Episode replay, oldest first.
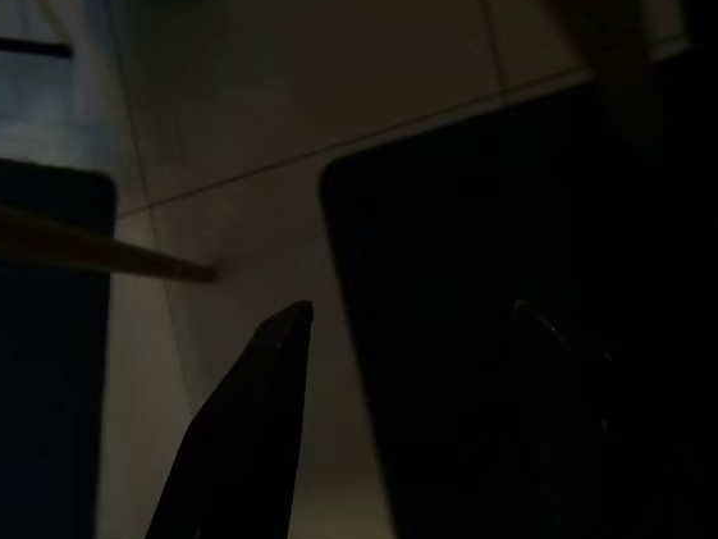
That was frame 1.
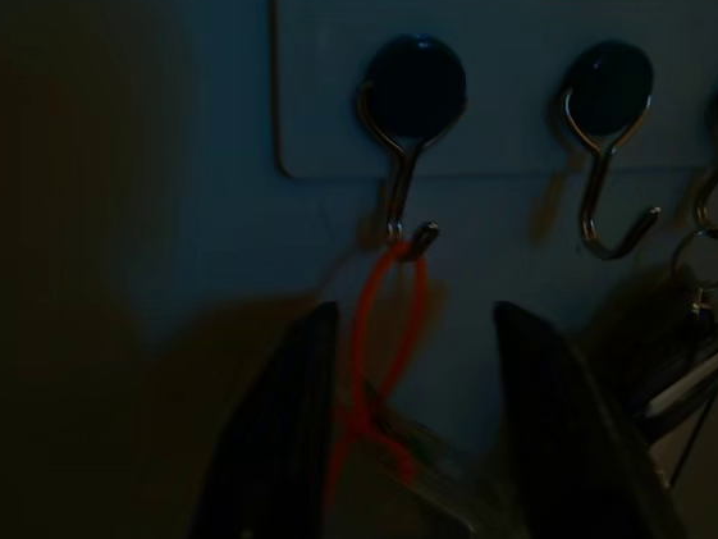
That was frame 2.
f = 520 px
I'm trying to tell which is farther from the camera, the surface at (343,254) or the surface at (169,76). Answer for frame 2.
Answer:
the surface at (343,254)
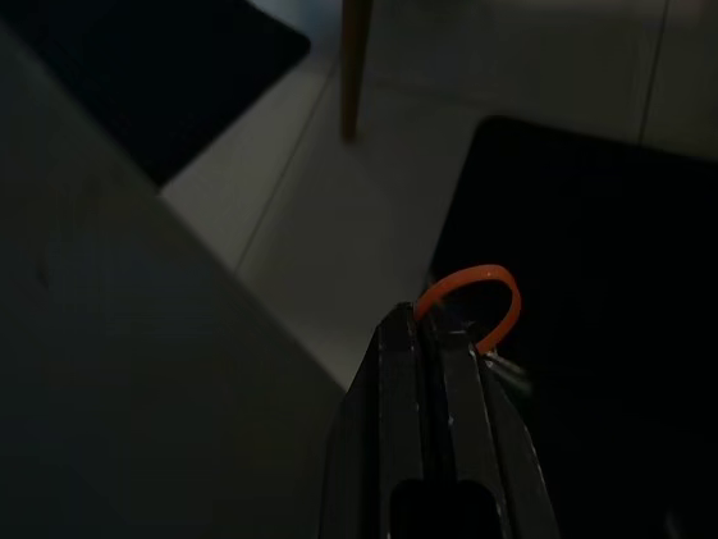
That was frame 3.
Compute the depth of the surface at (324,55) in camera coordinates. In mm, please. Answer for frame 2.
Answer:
96 mm
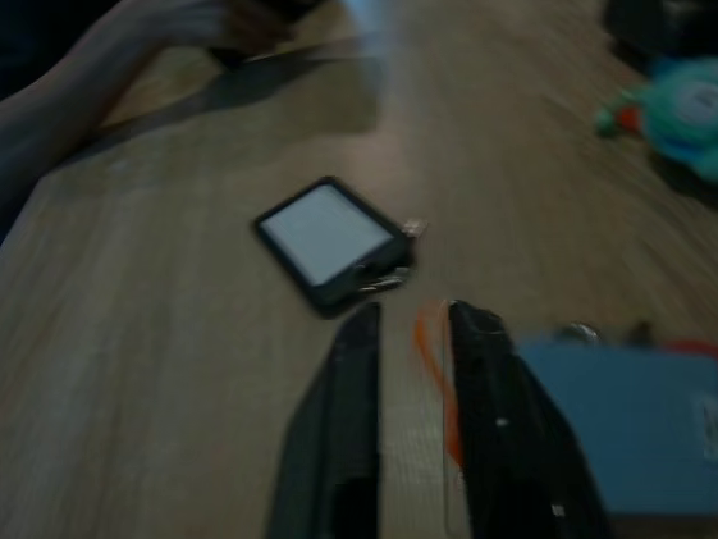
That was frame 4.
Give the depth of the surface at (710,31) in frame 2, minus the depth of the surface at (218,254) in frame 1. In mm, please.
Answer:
-668 mm
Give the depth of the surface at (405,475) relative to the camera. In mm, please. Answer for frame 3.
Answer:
69 mm
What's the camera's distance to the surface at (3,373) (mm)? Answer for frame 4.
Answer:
292 mm
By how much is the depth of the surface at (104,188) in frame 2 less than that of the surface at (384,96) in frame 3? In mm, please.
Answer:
841 mm
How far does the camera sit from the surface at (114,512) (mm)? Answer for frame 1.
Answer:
899 mm
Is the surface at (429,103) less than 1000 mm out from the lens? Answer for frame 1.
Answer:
yes
